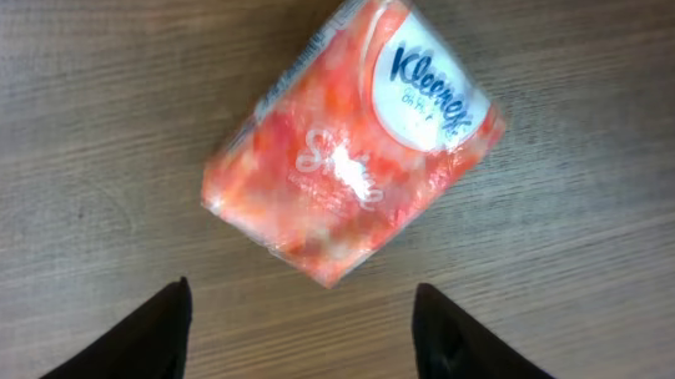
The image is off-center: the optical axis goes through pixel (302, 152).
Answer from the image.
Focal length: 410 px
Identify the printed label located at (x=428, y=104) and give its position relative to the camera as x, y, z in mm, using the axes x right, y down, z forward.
32, -12, 101

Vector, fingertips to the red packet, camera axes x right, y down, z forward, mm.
18, -42, 7

